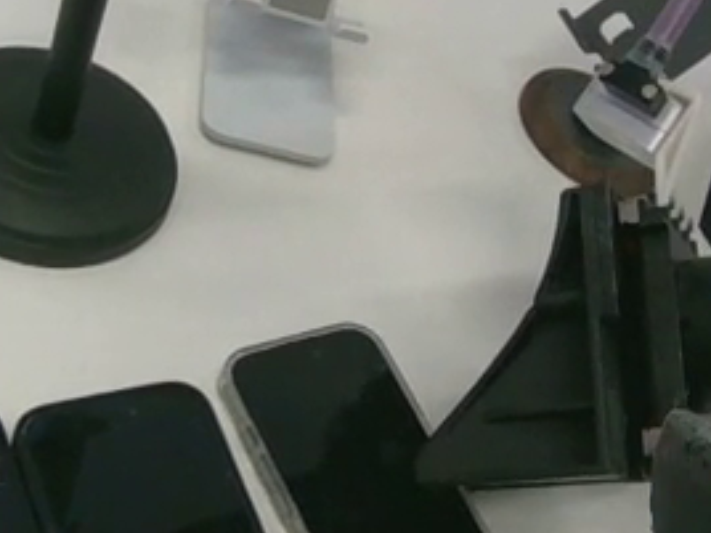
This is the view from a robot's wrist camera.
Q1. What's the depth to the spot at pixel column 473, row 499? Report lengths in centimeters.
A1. 46.2 centimeters

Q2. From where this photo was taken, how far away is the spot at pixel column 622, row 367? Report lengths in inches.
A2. 15.4 inches

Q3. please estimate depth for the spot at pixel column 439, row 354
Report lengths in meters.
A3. 0.511 meters

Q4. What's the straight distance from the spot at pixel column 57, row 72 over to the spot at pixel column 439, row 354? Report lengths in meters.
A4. 0.201 meters

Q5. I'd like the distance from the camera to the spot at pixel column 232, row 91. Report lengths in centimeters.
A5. 55.4 centimeters

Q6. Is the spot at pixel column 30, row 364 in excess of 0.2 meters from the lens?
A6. yes

